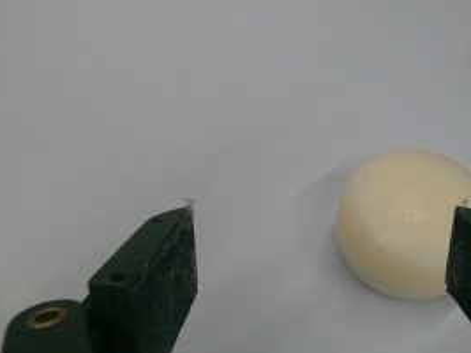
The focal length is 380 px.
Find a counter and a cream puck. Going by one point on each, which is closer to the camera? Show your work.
Counter: at (127, 105), depth ≈ 23.2 cm
Cream puck: at (411, 217), depth ≈ 15.3 cm
Depths: 15.3 < 23.2
Closer to the camera: cream puck
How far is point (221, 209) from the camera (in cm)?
19.3
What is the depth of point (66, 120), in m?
0.223
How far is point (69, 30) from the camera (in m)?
0.272
